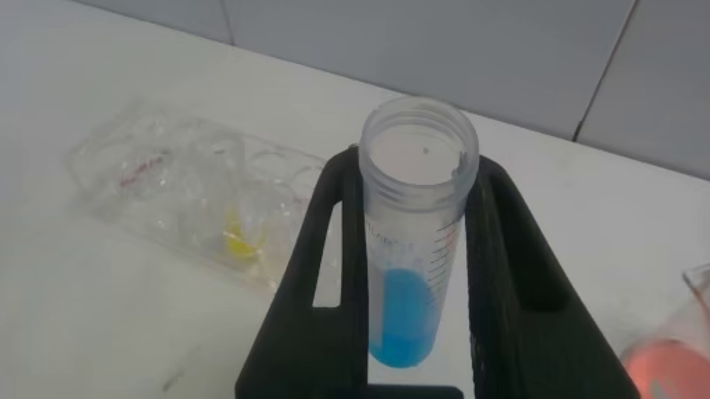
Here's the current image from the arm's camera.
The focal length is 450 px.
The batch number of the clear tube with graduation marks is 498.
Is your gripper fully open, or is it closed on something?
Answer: It is closed on a clear plastic tube.
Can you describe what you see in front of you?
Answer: A clear plastic tube with graduation marks and some blue liquid in it is between two black gripper fingers. Behind it, a transparent plastic tray or package with a bit of yellow in it lies on a white surface against a grey tiled wall. At the right edge, a clear container holding something pinkish-red is partly in view.
How do the spot at pixel x=131, y=220 and the spot at pixel x=372, y=43 compare, which is closer to the camera?
Answer: the spot at pixel x=131, y=220
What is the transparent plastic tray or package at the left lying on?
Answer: A white surface
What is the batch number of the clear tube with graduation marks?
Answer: Its batch number is 498.
Depth to the tube @ x=412, y=252, please. No need to be exact. Write numbers in words.
Answer: one hundred twenty-one millimetres
